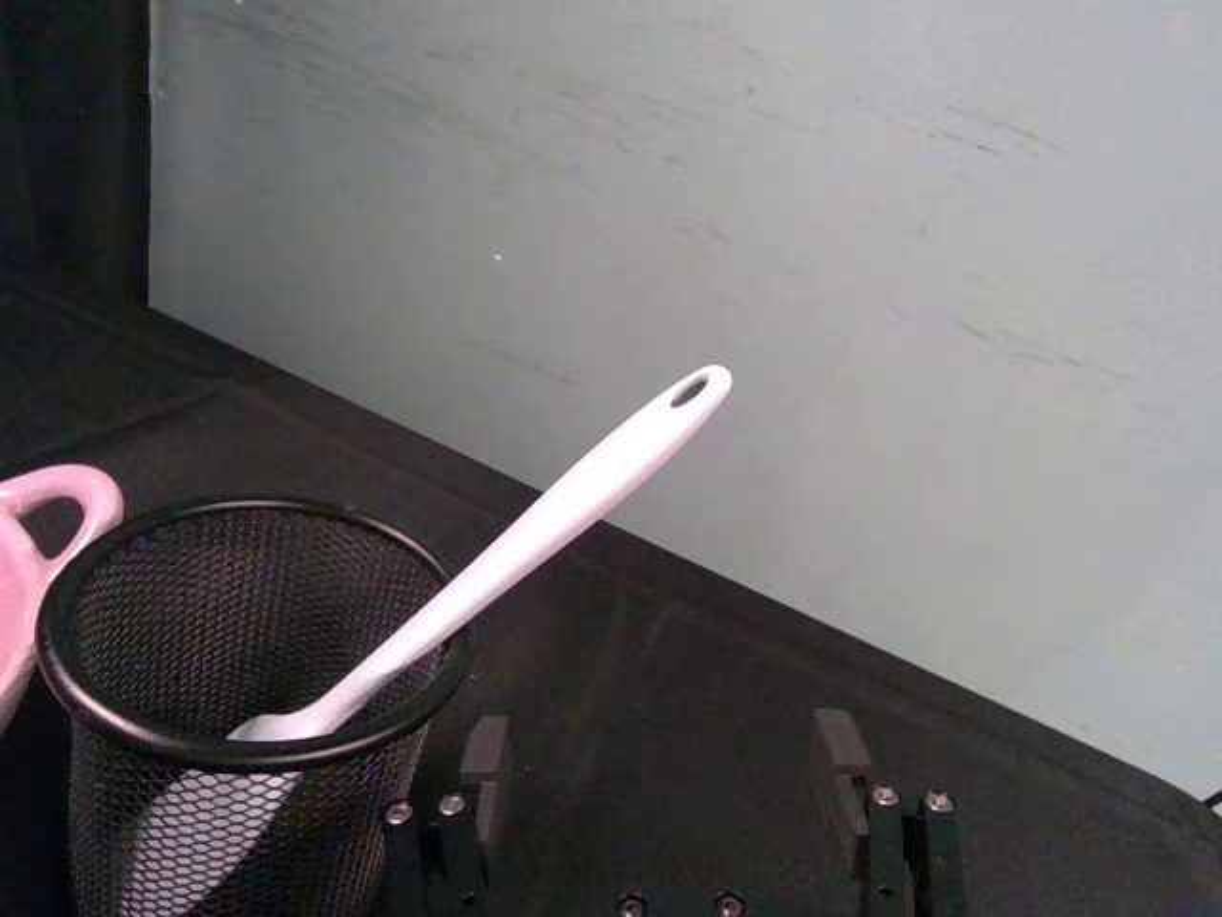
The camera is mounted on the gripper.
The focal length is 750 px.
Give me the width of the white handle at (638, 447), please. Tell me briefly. Width-wise, the white handle at (638, 447) comes in at 12 mm.
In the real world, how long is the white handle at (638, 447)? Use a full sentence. The real-world length of the white handle at (638, 447) comes to approximately 127 mm.
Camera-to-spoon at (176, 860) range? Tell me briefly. The depth at the spoon at (176, 860) is 148 mm.
